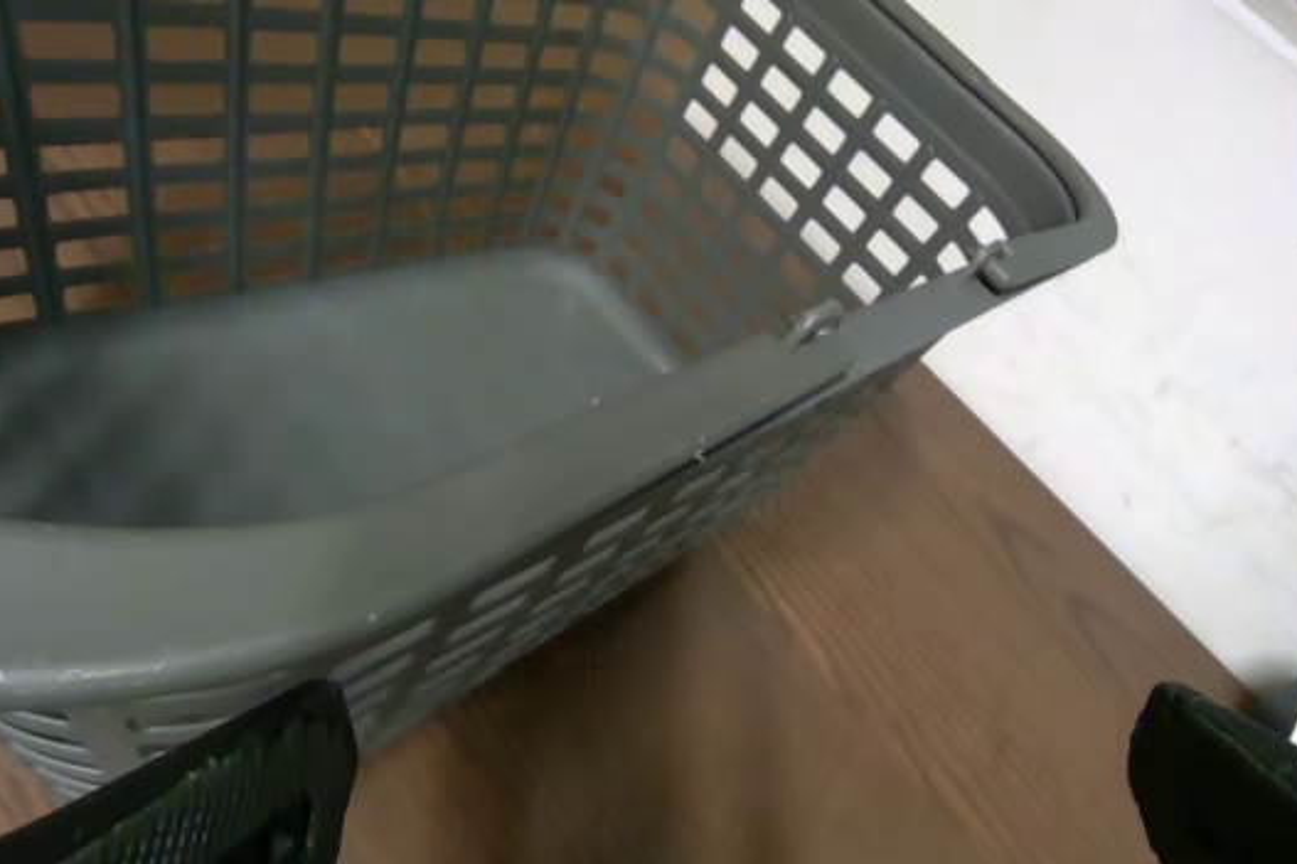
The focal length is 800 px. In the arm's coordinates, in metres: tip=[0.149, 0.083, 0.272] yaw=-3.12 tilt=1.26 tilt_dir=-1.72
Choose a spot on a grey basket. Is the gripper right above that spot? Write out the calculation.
Grey basket: pixel (695, 397)
Spot straight below the gripper: below the image
Error right in the image ≈ -0.004 m
Error up in the image ≈ 0.068 m
Image right, in the arm's axes = (cos(yaw), sin(yaw)) = (cos(-3.12), sin(-3.12)) = (-1.000, -0.022)
Image up, in the arm's axes = (-sin(yaw), cos(yaw)) = (0.022, -1.000)
Move = error right × image right + error up × image up = -0.004 × (-1.000, -0.022) + 0.068 × (0.022, -1.000) = (0.005, -0.068) m
New position = tip + move = (0.149, 0.083) + (0.005, -0.068) = (0.154, 0.015) m
Distance to move = √(0.005² + (-0.068)²) = 0.068 m
Lined up (within 0.02 m)? 0.068 ≥ 0.02, so no
